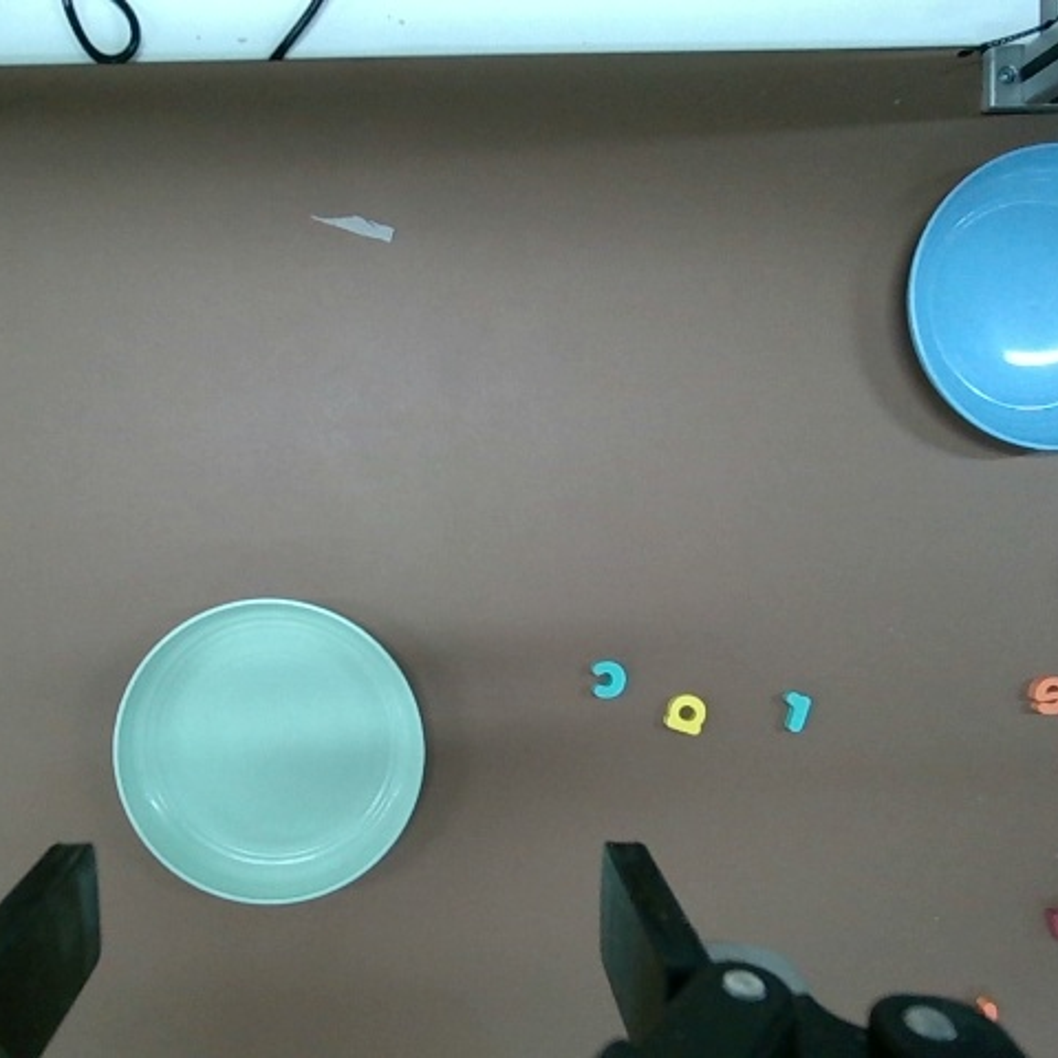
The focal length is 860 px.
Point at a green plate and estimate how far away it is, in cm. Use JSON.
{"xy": [270, 732], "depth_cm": 56.4}
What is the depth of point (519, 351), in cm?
56.3
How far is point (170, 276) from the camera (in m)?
0.556
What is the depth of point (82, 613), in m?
0.562
